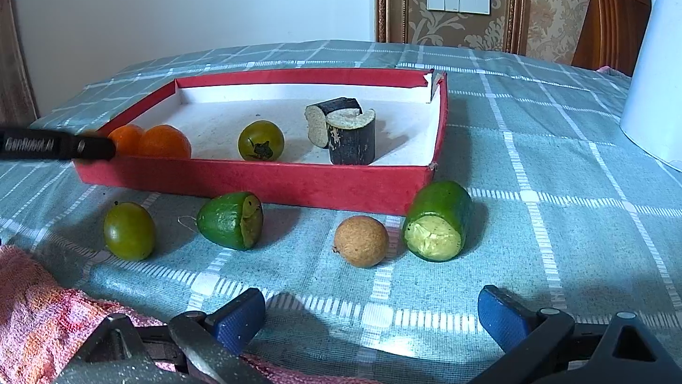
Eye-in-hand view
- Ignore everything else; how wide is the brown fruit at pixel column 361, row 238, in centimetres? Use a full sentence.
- The brown fruit at pixel column 361, row 238 measures 2.6cm across.
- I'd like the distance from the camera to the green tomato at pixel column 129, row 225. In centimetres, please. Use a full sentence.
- Seen from the camera, the green tomato at pixel column 129, row 225 lies at a depth of 16.2cm.
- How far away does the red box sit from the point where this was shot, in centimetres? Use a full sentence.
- The distance from the camera to the red box is 35.9cm.
